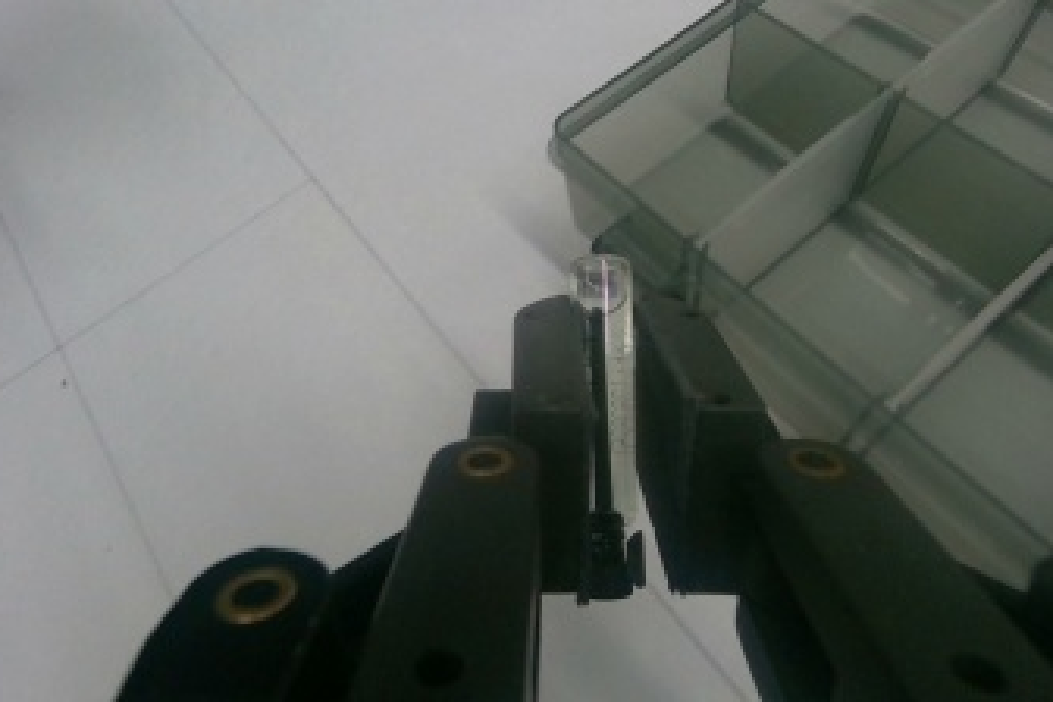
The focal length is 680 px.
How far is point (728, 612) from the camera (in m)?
0.15
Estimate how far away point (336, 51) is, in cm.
25.1
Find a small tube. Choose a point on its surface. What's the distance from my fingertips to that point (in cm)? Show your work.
Where the fingertips would meet: at (594, 377), depth ≈ 11.2 cm
Small tube: at (600, 271), depth ≈ 9.6 cm
Forward = object depth - fingertip depth = 9.6 - 11.2 = -1.6 cm
Right of the fingertips ≈ 0.0 cm
Down from the fingertips ≈ -1.6 cm
Straight-line distance = sqrt(forward^2 + right^2 + down^2) = sqrt((-1.6)^2 + 0.0^2 + (-1.6)^2) = 2.3 cm
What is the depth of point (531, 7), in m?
0.25
